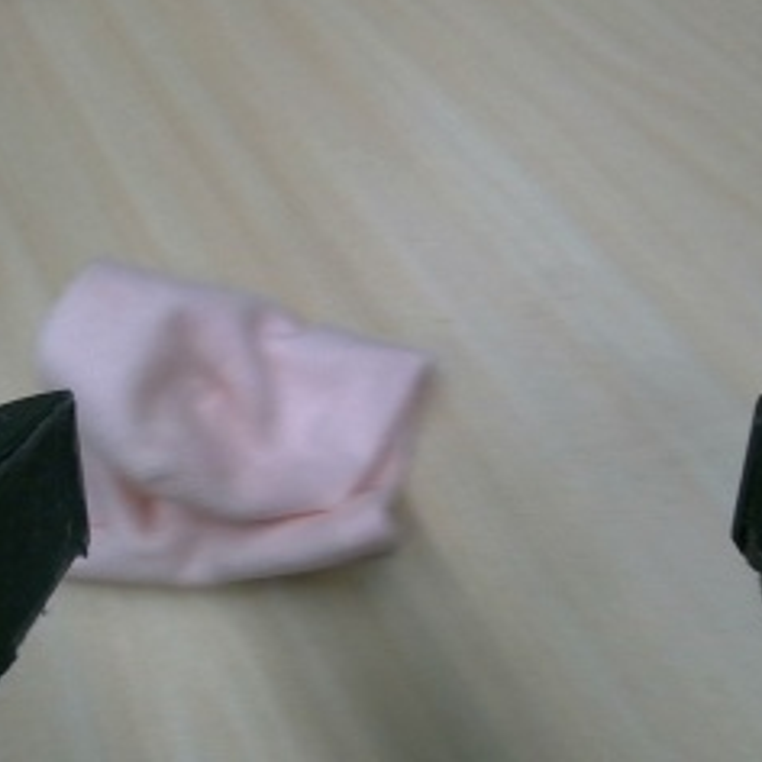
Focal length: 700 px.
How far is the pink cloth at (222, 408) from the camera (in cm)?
16.0
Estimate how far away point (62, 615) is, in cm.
16.5
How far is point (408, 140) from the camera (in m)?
0.217
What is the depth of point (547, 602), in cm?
15.7
